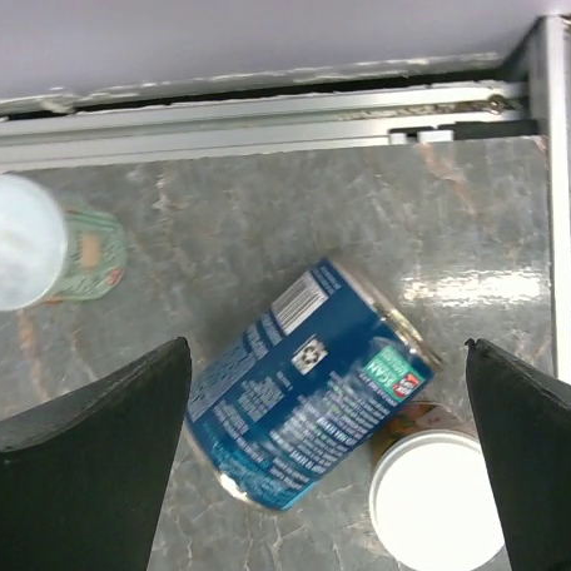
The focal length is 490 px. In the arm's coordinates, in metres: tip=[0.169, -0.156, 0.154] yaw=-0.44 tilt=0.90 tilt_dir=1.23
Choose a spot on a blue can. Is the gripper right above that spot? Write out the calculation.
Blue can: pixel (331, 362)
Spot straight below the gripper: (345, 340)
Offset right in the image ≈ -0.006 m
Offset up in the image ≈ -0.010 m
Image right, in the arm's axes = (cos(yaw), sin(yaw)) = (cos(-0.44), sin(-0.44)) = (0.905, -0.426)
Image up, in the arm's axes = (-sin(yaw), cos(yaw)) = (0.426, 0.905)
Move = offset right · image right + offset up · image up = -0.006 · (0.905, -0.426) + (-0.010) · (0.426, 0.905) = (-0.010, -0.006) m
New position = tip + move = (0.169, -0.156) + (-0.010, -0.006) = (0.159, -0.162) m
Length of the move = √((-0.010)² + (-0.006)²) = 0.012 m
Lined up (within 0.02 m)? 0.012 < 0.02, so yes
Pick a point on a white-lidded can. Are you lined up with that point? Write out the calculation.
White-lidded can: pixel (16, 247)
Spot straight below the gripper: (345, 340)
Offset right in the image ≈ -0.164 m
Offset up in the image ≈ 0.043 m
Image right, in the arm's axes = (cos(yaw), sin(yaw)) = (cos(-0.44), sin(-0.44)) = (0.905, -0.426)
Image up, in the arm's axes = (-sin(yaw), cos(yaw)) = (0.426, 0.905)
Move = offset right · image right + offset up · image up = -0.164 · (0.905, -0.426) + 0.043 · (0.426, 0.905) = (-0.130, 0.109) m
New position = tip + move = (0.169, -0.156) + (-0.130, 0.109) = (0.039, -0.047) m
Length of the move = √((-0.130)² + 0.109²) = 0.170 m
Lined up (within 0.02 m)? 0.170 ≥ 0.02, so no
